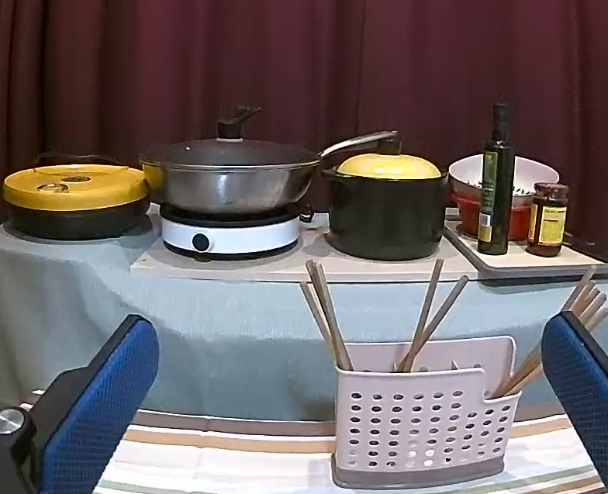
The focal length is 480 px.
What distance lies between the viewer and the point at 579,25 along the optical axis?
991 mm

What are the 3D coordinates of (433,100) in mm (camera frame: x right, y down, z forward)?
(318, -358, 1106)

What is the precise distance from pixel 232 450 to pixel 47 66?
1.05 metres

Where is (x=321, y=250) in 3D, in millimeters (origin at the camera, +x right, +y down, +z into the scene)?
(32, 6, 879)

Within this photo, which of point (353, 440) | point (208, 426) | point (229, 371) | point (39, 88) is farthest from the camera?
point (39, 88)

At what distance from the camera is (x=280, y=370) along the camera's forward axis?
2.236 feet

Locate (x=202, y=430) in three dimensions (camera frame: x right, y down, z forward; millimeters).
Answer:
(-127, 226, 550)

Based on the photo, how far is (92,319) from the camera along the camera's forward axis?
0.69 meters

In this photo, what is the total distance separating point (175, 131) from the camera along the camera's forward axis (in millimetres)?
1154

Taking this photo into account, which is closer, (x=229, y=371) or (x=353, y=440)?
(x=353, y=440)

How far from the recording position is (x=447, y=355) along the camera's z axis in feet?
1.56

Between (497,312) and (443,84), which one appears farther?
(443,84)

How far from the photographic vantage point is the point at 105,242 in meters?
0.79

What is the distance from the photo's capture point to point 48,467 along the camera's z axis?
0.231 feet

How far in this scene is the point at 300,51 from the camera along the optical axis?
1.10 meters

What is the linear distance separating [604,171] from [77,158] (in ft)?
4.26

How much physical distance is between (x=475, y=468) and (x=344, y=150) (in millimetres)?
662

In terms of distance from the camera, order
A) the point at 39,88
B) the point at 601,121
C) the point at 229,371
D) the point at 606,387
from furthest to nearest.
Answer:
the point at 39,88
the point at 601,121
the point at 229,371
the point at 606,387

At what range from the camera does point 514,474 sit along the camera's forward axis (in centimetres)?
44.9

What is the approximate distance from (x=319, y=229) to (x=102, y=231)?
0.45 meters

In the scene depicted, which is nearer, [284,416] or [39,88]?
[284,416]

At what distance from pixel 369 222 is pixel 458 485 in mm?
476

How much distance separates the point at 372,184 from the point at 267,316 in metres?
0.28
